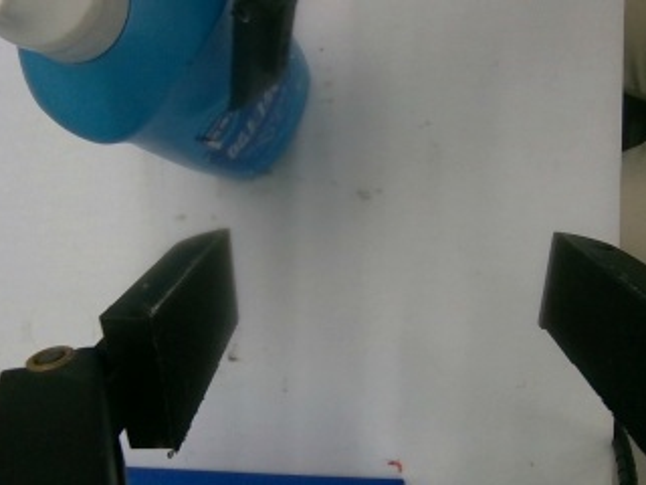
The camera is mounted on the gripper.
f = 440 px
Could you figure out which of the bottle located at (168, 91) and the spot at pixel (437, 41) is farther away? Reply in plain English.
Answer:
The spot at pixel (437, 41) is further away.
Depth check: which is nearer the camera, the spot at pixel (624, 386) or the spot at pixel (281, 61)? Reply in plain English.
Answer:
The spot at pixel (624, 386), I think.
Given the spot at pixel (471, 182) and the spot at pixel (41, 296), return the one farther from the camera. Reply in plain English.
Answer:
The more distant is the spot at pixel (41, 296).
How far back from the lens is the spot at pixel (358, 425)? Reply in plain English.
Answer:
Estimated at 30.4 cm.
